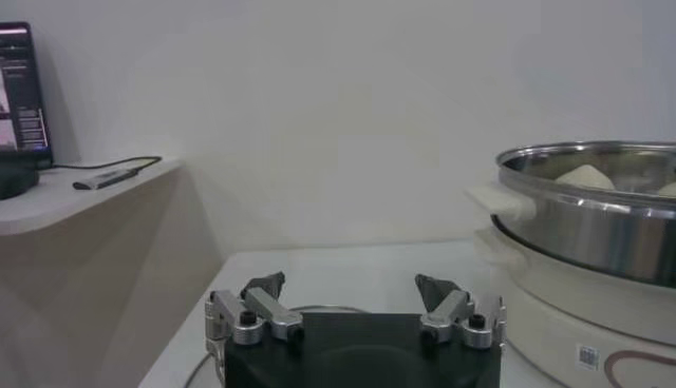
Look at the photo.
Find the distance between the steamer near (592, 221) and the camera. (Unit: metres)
About 0.304 metres
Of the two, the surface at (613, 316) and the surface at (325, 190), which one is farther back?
The surface at (325, 190)
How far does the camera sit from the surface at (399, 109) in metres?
About 0.650 metres
